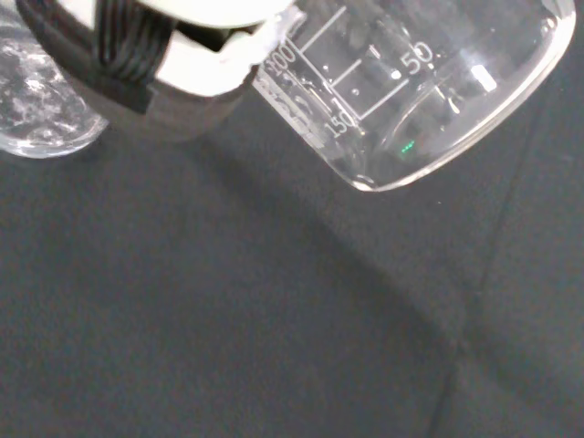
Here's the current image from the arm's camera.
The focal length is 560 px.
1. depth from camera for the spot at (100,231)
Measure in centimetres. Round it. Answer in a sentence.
From where the picture was taken, the spot at (100,231) is about 24cm away.
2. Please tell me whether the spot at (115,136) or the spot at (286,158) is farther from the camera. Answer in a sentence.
Measured from the camera, the farther of the spot at (115,136) and the spot at (286,158) is the spot at (286,158).
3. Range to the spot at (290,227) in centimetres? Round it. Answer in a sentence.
From the viewpoint of this photo, the spot at (290,227) is 29cm away.
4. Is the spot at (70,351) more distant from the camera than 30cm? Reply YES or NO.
NO.
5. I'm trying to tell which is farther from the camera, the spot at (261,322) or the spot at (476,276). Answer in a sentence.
As for the spot at (261,322) and the spot at (476,276), the farther away is the spot at (476,276).
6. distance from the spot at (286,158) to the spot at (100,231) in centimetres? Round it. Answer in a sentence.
Taking depth into account, the spot at (286,158) and the spot at (100,231) are 11cm apart.
